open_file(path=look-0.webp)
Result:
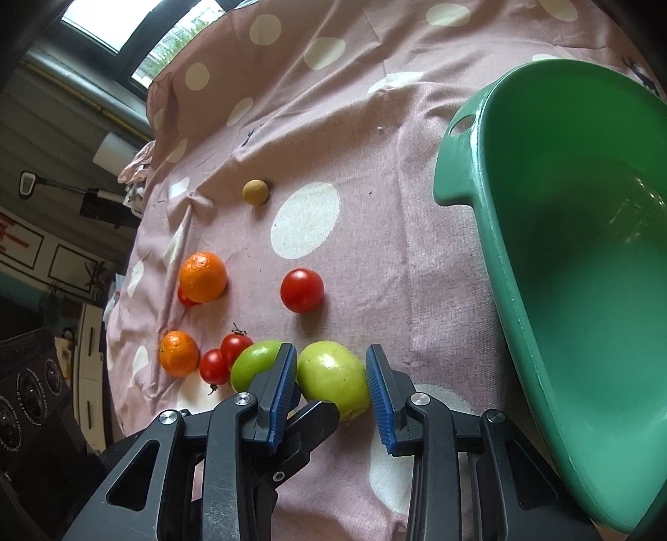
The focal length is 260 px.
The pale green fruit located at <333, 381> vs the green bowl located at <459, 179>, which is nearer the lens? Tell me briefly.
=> It looks like the green bowl is nearer.
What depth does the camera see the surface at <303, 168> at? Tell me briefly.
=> It's 21.5 cm away.
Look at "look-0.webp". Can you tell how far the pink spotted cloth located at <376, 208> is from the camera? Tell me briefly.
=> Roughly 16.3 cm.
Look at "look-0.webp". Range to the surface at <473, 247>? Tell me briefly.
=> I'd say 9.8 cm.
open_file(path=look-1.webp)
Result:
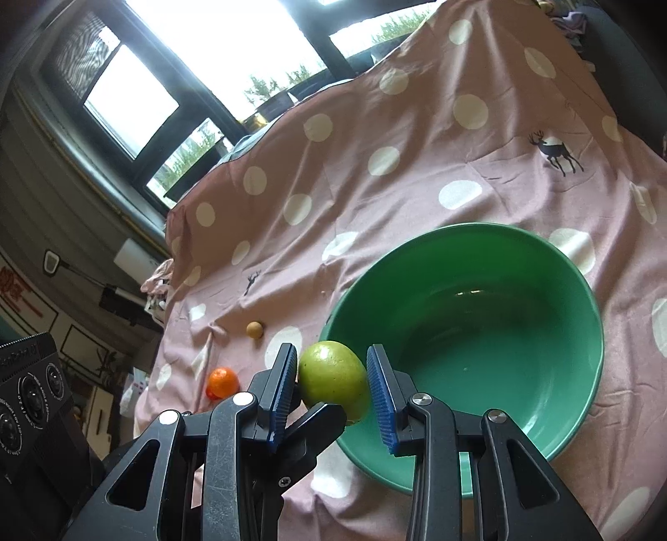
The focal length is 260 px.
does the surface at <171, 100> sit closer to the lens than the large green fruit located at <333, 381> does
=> Nope.
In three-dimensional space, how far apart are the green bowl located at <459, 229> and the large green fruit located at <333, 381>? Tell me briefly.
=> 16.5 cm
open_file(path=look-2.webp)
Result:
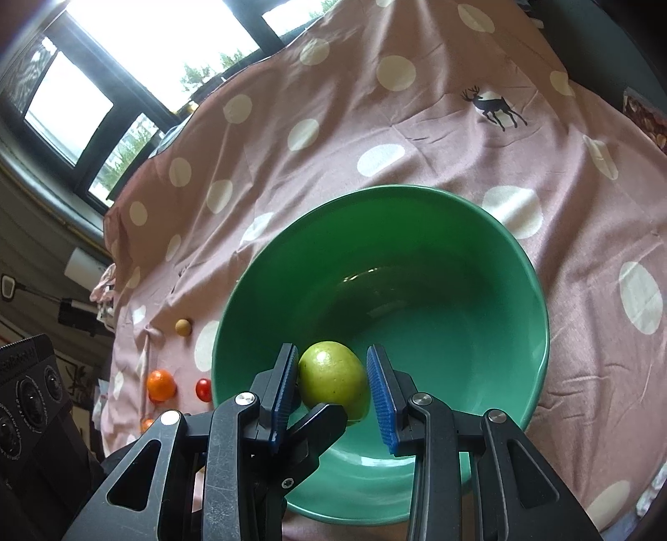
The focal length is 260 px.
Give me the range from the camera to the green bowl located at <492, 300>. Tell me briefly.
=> It's roughly 14.5 cm from the lens.
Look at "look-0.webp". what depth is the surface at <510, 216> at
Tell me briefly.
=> Roughly 9.2 cm.
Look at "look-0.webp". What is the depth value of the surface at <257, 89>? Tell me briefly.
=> Close to 35.3 cm.
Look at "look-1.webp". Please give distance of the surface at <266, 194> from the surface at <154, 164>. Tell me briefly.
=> Around 102.4 cm.
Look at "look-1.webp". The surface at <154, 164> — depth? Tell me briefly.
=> That's 102.9 cm.
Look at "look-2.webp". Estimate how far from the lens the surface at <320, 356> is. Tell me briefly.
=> 11.5 cm.
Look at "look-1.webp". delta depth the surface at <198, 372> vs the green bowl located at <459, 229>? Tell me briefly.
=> by 18.8 cm
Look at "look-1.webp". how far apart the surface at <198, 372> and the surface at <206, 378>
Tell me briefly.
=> It's about 3.1 cm.
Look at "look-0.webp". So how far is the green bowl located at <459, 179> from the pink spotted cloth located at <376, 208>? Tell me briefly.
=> Around 10.0 cm, point to point.
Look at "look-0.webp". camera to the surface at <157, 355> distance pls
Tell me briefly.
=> I'd estimate 20.9 cm.
